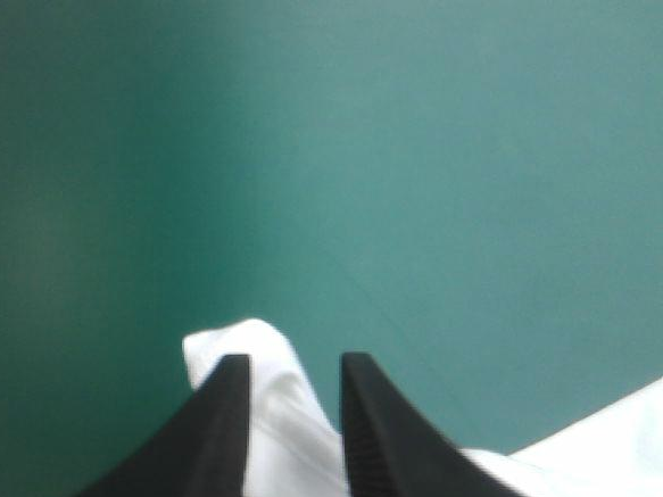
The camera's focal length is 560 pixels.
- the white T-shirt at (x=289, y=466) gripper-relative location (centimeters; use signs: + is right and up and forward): (-0.3, -9.8, 8.7)
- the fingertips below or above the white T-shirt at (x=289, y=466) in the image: above
